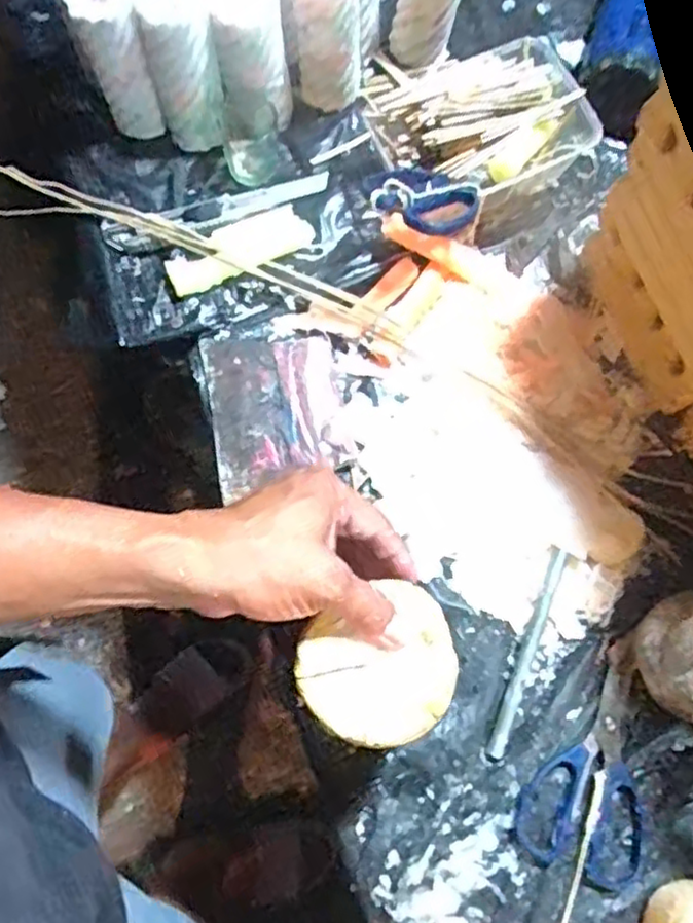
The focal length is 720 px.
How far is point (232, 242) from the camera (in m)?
0.605
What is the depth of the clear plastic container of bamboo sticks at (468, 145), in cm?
61.0
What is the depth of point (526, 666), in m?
0.527
